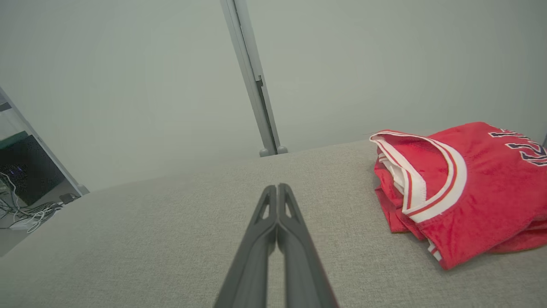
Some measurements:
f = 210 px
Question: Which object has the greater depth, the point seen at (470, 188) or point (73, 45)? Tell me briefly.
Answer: Point (73, 45) is further away.

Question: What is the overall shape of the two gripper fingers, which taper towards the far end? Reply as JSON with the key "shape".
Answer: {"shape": "long and tapered"}

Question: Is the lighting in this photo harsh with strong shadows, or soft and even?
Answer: Soft and even

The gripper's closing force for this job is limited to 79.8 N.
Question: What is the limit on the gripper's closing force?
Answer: The closing force is limited to 79.8 N.

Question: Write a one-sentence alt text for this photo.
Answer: A gripper points across a pale grey surface towards folded red fabric with white trim on the right.

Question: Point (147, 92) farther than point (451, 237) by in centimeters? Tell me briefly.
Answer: Looks like 58.6 cm.

